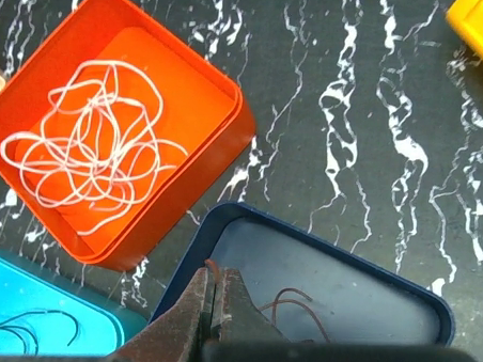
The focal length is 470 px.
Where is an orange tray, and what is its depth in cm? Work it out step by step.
Location: (106, 32)
Edges: (30, 57), (191, 204)
Span in the image = √((191 - 30)² + (204 - 57)²) = 218 px
True span ≈ 19.6 cm
Depth = focal length × true span / span in the image = 470 × 19.6 / 218 = 42.3 cm
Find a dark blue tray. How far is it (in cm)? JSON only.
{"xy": [374, 309], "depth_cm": 34.7}
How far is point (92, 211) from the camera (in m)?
0.419
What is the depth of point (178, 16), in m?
0.449
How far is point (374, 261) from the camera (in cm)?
35.7
